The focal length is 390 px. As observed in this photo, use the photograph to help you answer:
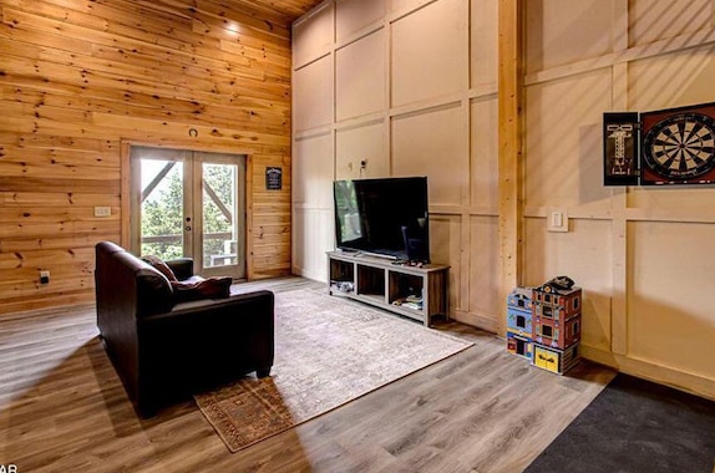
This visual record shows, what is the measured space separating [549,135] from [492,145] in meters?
0.57

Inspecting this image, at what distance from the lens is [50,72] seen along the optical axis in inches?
186

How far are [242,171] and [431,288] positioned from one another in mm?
3834

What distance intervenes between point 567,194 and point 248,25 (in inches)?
213

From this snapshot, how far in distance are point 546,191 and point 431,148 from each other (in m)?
1.41

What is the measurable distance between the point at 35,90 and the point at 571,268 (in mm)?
6105

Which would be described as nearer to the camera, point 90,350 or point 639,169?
point 639,169

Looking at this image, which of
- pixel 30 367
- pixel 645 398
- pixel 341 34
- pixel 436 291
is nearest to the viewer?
pixel 645 398

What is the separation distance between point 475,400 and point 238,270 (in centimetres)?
469

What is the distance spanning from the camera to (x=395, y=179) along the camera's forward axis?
448 cm

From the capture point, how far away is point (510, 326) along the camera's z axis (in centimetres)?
335

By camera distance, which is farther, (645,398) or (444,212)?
(444,212)

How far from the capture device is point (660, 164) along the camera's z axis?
2.75 meters

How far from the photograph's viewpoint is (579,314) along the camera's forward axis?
319 cm

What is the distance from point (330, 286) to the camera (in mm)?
5331

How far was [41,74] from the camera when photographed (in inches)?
185

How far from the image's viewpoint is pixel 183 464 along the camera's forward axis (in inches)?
78.3

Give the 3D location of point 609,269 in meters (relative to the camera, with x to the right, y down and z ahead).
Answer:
(1.97, 0.26, 3.07)

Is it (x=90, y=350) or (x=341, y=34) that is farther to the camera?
(x=341, y=34)

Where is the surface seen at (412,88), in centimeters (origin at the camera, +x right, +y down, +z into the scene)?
(65, -173, 458)

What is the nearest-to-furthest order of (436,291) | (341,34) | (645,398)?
(645,398) < (436,291) < (341,34)

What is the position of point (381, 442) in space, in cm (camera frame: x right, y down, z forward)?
(13, 112, 217)

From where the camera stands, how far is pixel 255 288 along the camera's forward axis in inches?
233
